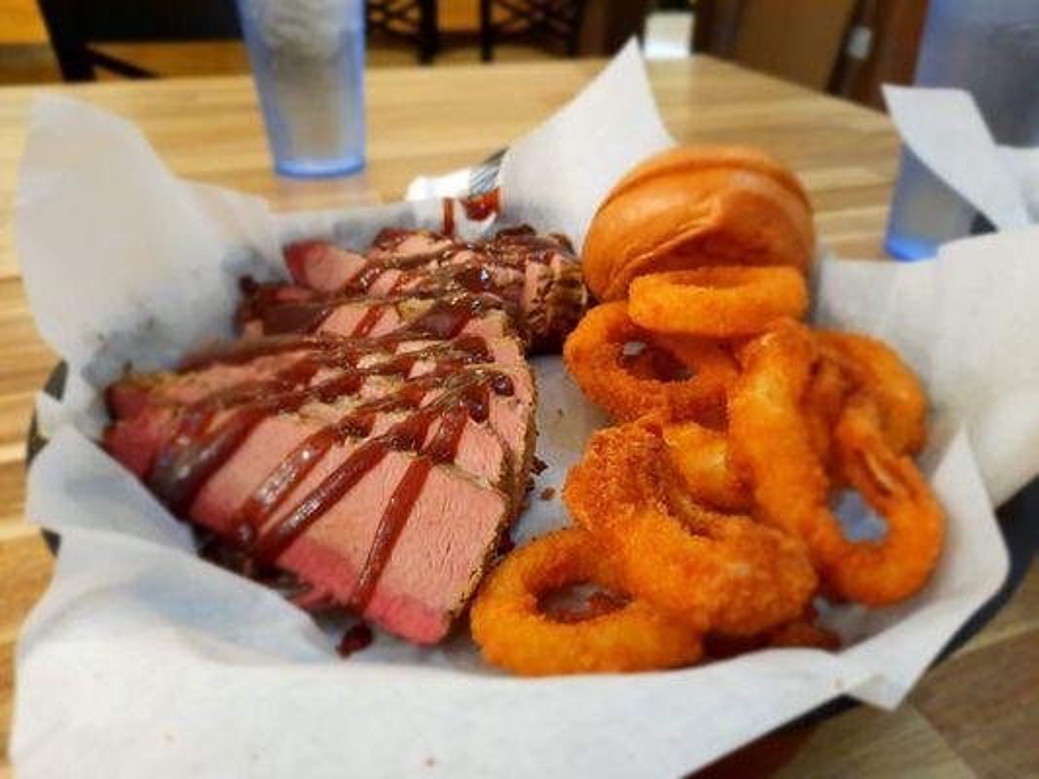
Query: Which one is closer to the lens, the breaded onion ring at (808, 482) or the hamburger bun, in this image?
Result: breaded onion ring
Query: how long is the hamburger bun
Answer in cm. Leave out the unit.
Result: 9.2
